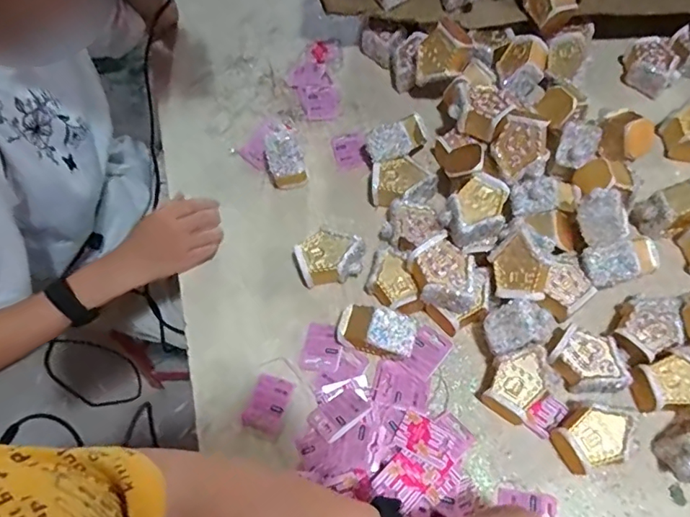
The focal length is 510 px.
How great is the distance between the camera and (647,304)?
1.806 ft

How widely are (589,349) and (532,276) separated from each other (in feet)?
0.336

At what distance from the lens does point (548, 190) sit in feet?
1.979

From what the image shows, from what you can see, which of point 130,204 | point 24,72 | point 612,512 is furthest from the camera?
point 130,204

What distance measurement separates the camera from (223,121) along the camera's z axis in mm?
788

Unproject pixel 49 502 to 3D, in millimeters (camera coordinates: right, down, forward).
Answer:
(-130, 108, 235)

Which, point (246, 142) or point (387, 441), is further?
point (246, 142)

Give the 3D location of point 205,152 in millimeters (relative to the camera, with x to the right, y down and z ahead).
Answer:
(-204, -156, 764)

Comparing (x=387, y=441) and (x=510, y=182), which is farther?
(x=510, y=182)

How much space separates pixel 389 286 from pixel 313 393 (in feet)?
0.496

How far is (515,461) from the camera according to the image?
1.763 feet

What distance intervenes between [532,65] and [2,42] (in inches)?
25.18

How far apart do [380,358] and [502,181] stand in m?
0.259

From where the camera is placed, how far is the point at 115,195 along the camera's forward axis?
824 millimetres

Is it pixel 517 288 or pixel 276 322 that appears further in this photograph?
pixel 276 322

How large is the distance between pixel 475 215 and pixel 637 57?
1.349 ft

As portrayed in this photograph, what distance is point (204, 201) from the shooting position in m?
0.686

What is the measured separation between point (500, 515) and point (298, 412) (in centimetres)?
25.8

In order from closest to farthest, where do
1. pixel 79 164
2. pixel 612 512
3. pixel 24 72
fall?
pixel 612 512
pixel 24 72
pixel 79 164

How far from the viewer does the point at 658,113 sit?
75.7cm

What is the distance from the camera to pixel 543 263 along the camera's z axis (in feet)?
1.751

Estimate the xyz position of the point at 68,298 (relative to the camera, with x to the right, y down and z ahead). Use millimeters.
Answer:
(-325, 47, 626)

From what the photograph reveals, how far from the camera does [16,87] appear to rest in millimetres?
606
